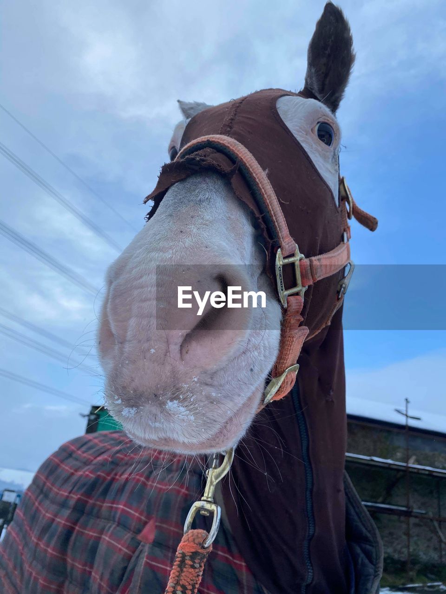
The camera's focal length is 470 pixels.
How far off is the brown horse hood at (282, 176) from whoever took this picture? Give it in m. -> 0.614 meters.
